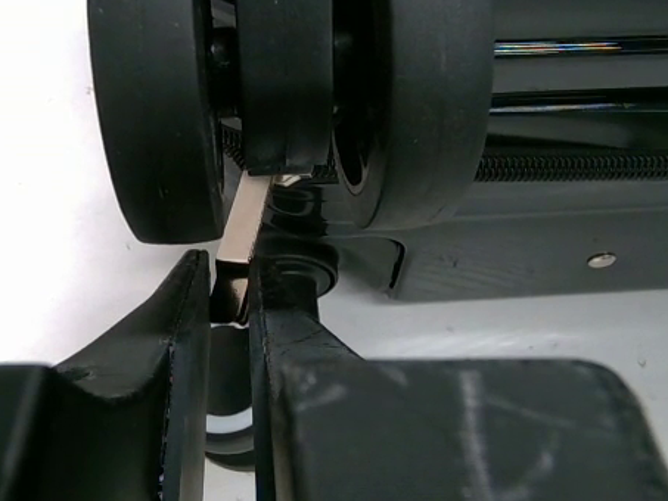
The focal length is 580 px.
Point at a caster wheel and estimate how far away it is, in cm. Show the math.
Location: (149, 3)
Endpoints: (93, 74), (205, 65)
Size in pixels = √((205 - 93)² + (74 - 65)²) = 112 px
Physical size ≈ 1.8 cm
Depth = focal length · physical size / size in pixels = 580 · 1.8 / 112 = 9.3 cm
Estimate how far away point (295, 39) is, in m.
0.094
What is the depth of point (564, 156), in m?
0.187
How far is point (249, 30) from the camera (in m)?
0.093
